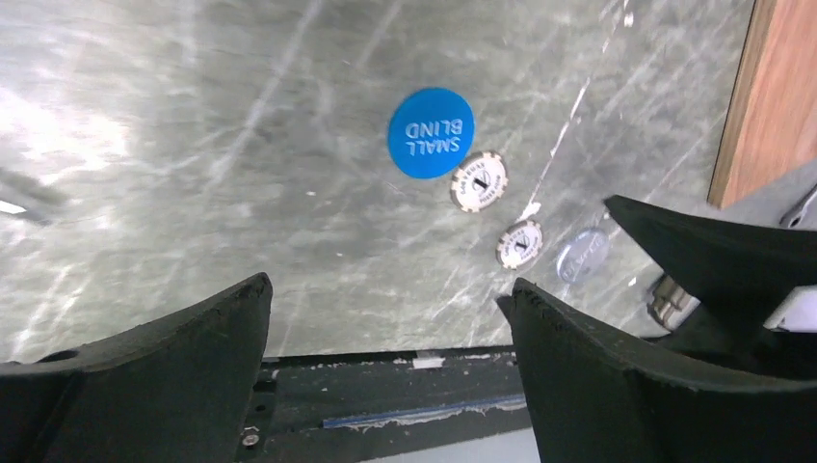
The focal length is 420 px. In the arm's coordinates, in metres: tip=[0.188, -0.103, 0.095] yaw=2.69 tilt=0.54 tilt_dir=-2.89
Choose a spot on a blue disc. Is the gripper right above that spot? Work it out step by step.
Blue disc: pixel (433, 125)
Spot straight below the gripper: (324, 184)
Error right in the picture ≈ 0.060 m
Error up in the picture ≈ 0.026 m
Picture right, in the arm's axes = (cos(yaw), sin(yaw)) = (cos(2.69), sin(2.69)) = (-0.900, 0.436)
Picture up, in the arm's axes = (-sin(yaw), cos(yaw)) = (-0.436, -0.900)
Move = error right × picture right + error up × picture up = 0.060 × (-0.900, 0.436) + 0.026 × (-0.436, -0.900) = (-0.065, 0.003) m
Goal = tip + move = (0.188, -0.103) + (-0.065, 0.003) = (0.123, -0.100) m
Distance to move = √((-0.065)² + 0.003²) = 0.065 m
Lined up (within 0.02 m)? 0.065 ≥ 0.02, so no
